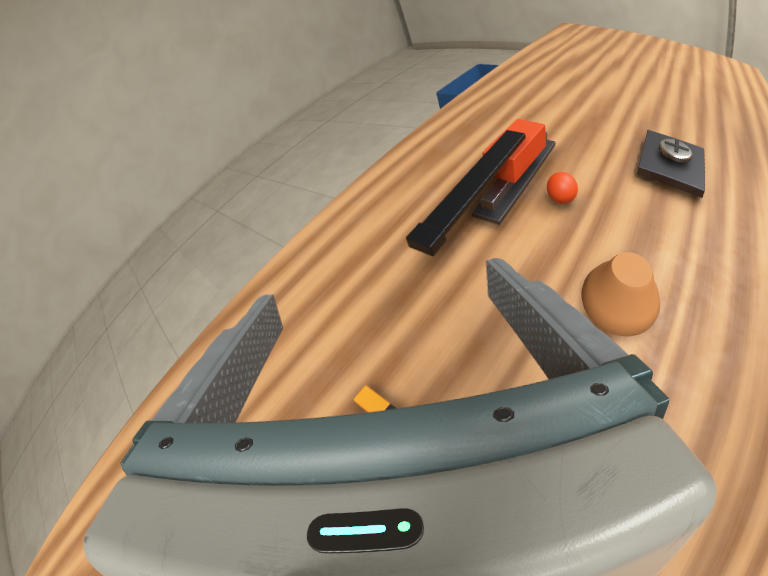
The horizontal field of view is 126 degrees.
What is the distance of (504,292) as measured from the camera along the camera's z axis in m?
0.172

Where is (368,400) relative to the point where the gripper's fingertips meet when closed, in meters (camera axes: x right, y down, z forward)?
(-0.016, 0.121, 0.169)

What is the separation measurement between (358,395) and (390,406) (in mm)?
41

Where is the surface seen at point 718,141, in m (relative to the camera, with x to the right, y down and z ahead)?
(0.745, -0.326, 0.474)

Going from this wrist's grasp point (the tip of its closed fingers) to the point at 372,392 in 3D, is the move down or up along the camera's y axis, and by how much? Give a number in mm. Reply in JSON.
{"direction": "down", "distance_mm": 113}

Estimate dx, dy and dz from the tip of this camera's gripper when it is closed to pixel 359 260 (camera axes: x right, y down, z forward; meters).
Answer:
(-0.037, -0.048, 0.342)

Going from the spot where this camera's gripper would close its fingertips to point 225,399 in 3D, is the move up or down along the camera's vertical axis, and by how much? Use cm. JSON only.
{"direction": "down", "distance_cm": 4.1}

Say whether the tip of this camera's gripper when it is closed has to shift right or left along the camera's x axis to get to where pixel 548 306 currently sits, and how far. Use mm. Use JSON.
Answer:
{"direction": "right", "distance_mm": 68}

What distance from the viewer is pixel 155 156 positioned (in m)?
2.602

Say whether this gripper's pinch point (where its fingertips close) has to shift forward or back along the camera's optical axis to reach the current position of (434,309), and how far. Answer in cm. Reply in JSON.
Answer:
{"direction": "forward", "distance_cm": 24.4}

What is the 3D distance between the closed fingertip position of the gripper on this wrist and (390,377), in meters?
0.227

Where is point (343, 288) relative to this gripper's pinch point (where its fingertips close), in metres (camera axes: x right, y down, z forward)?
(-0.059, -0.004, 0.315)

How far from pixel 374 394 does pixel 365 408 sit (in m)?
0.019

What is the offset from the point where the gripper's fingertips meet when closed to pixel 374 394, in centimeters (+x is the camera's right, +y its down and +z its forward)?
(-0.9, 11.5, 17.2)

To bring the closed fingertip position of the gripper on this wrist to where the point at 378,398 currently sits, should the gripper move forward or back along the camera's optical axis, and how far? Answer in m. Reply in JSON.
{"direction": "forward", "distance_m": 0.167}

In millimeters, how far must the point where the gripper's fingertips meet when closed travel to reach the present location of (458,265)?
299

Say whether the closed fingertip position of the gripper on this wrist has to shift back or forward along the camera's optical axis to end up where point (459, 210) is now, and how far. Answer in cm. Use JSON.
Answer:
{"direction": "forward", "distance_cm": 20.5}

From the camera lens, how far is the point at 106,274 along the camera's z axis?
261.2 cm

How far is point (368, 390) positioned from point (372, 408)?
23 millimetres

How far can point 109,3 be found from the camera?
5.188 feet
